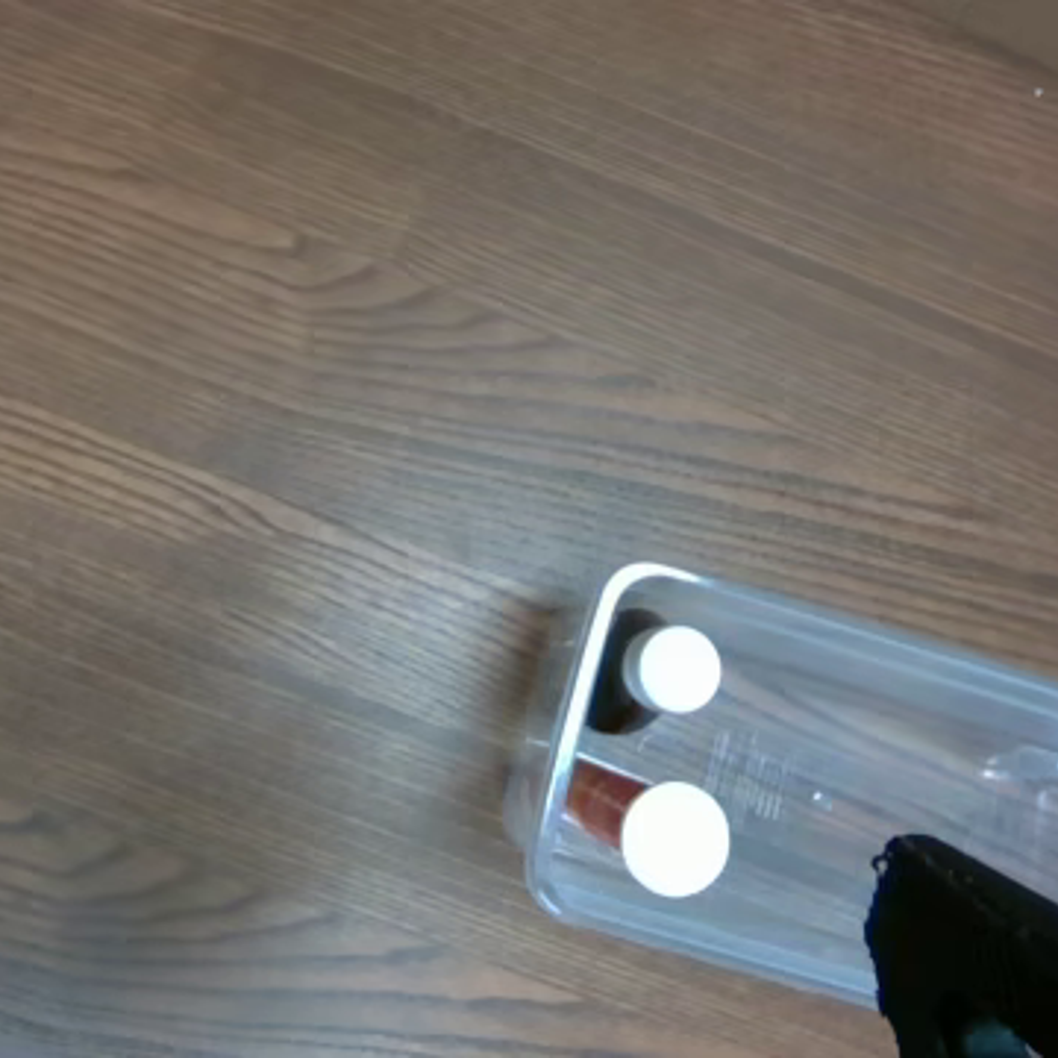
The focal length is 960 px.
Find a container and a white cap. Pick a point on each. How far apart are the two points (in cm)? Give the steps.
Container: at (868, 736), depth: about 45.4 cm
White cap: at (674, 839), depth: about 29.4 cm
Gap in the image plane: about 13.7 cm
Depth gap = 45.4 - 29.4 = 16.0 cm
Straight-line distance = sqrt(gap in the image plane^2 + depth gap^2) = sqrt(13.7^2 + 16.0^2) = 21.1 cm
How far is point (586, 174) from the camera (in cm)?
47.6
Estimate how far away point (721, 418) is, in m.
0.467
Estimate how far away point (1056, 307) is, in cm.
50.1
